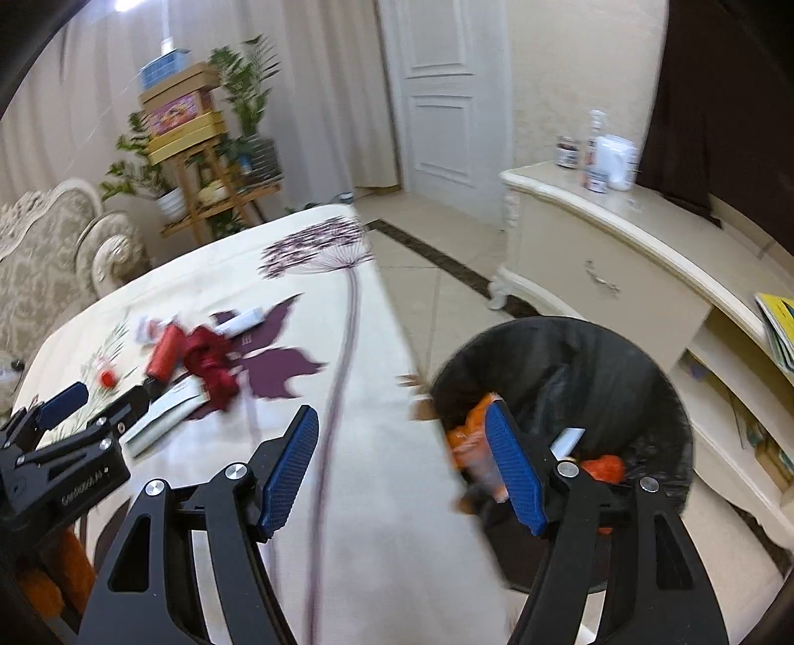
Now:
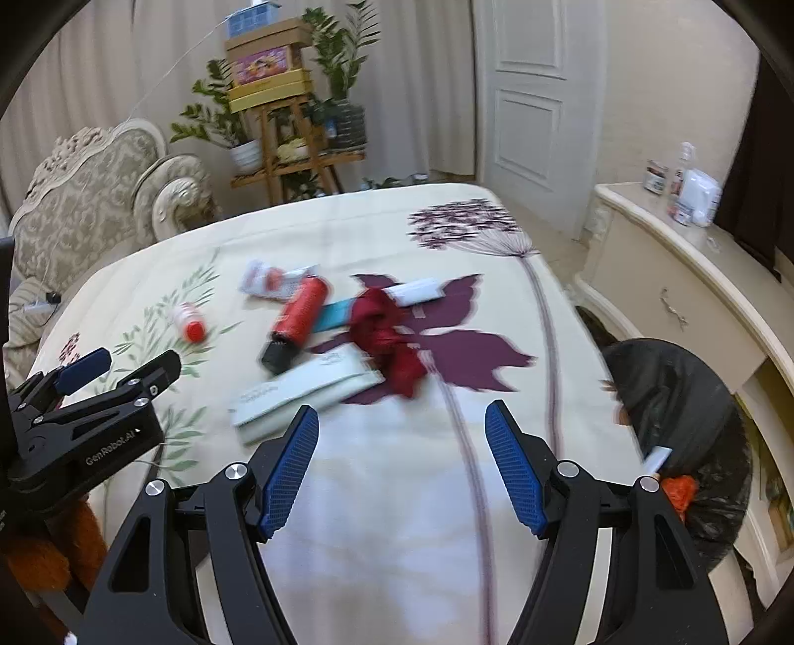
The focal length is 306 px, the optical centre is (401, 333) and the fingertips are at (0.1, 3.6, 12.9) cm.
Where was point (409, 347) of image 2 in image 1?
[229, 370]
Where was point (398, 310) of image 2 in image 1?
[226, 340]
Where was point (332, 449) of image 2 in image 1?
[177, 457]
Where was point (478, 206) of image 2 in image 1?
[329, 226]
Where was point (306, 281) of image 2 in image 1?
[168, 327]
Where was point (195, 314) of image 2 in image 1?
[106, 365]
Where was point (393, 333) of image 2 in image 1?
[219, 360]
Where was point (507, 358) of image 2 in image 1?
[300, 368]
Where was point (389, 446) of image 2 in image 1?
[210, 451]
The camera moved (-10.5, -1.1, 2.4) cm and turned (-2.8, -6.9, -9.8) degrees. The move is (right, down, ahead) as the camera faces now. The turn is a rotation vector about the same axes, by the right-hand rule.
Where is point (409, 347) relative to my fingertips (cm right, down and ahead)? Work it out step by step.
Match in image 1: (229, 370)
Lens distortion: too large to triangulate
Depth: about 16.4 cm
Right of the camera = (x - centre x) * depth / focal length = (409 - 401) * 16.4 / 306 = 0.4 cm
Down from the camera = (y - centre y) * depth / focal length = (347 - 333) * 16.4 / 306 = 0.8 cm
From the fingertips = (right, down, depth) - fingertips = (0.4, 0.8, 16.4) - (0.1, 3.6, 12.9) = (0.3, -2.8, 3.5) cm
Would closing now pinch that exact spot? no
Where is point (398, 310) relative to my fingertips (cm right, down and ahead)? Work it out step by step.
Match in image 1: (226, 340)
Lens distortion: too large to triangulate
Depth: about 18.6 cm
Right of the camera = (x - centre x) * depth / focal length = (398 - 401) * 18.6 / 306 = -0.2 cm
Down from the camera = (y - centre y) * depth / focal length = (310 - 333) * 18.6 / 306 = -1.4 cm
From the fingertips = (right, down, depth) - fingertips = (-0.2, -1.4, 18.6) - (0.1, 3.6, 12.9) = (-0.3, -5.0, 5.7) cm
Would closing now pinch that exact spot? no
